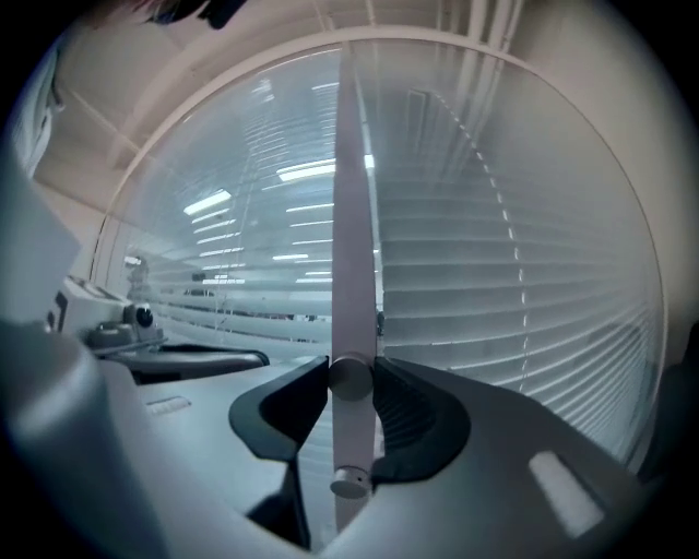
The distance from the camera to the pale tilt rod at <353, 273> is 5.0 inches.
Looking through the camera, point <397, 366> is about 3.2 inches away.
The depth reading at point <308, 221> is 6.8 inches.
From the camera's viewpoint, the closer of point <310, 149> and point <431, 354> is point <431, 354>.
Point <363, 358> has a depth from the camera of 4.1 inches.
